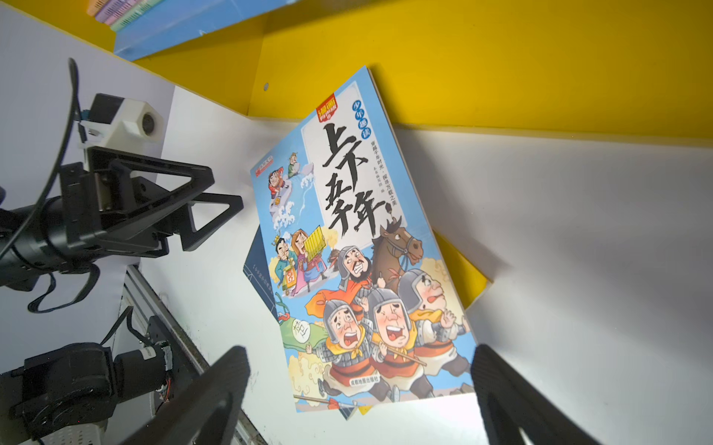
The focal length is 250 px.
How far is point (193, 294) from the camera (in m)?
0.404
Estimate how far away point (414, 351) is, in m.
0.168
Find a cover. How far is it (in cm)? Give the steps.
Pixel: (380, 342)
Edge pixels: (330, 95), (390, 402)
Apparent size = sqrt((390 - 330)^2 + (402 - 95)^2) = 313 px
Physical size ≈ 24.2 cm
Depth = focal length * physical size / apparent size = 250 * 24.2 / 313 = 19.3 cm
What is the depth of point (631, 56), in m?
0.136
